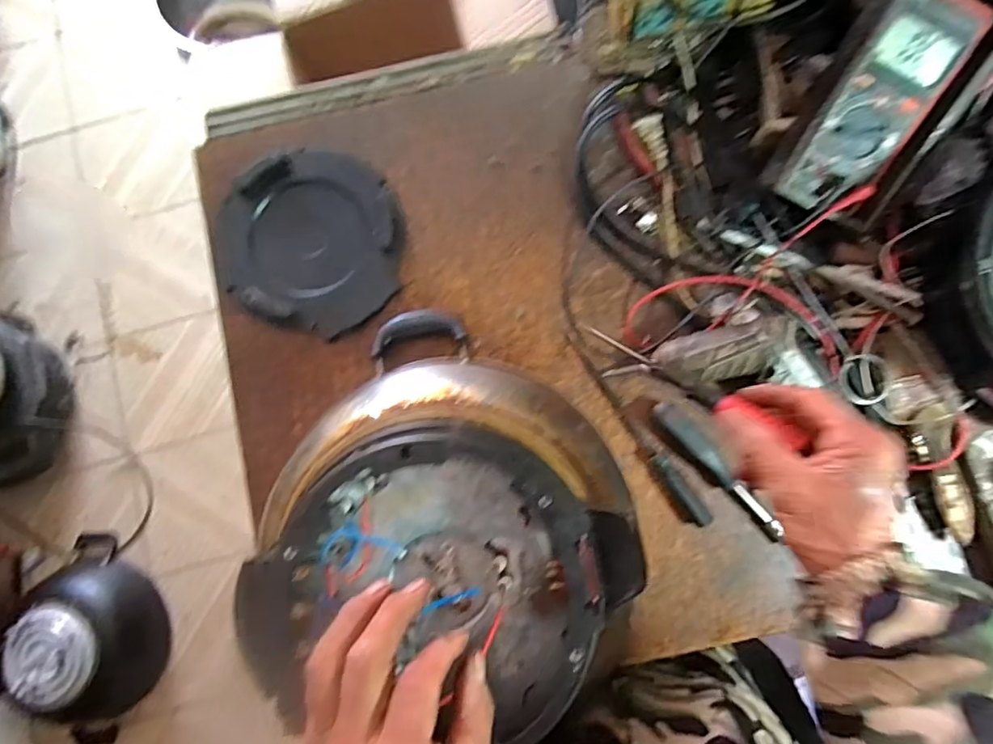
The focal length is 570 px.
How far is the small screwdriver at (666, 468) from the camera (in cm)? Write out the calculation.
Opposite edges: (632, 420), (711, 523)
Physical size across the view ≈ 12.0 cm
Size in the image = √((711 - 632)² + (523 - 420)²) = 130 px
Distance = focal length · physical size / size in the image = 570 · 12.0 / 130 = 52.6 cm
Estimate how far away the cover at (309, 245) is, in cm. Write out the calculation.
Opposite edges: (213, 244), (404, 244)
Physical size across the view ≈ 19.0 cm
Size in the image = 404 - 213 = 191 px
Distance = focal length · physical size / size in the image = 570 · 19.0 / 191 = 56.7 cm
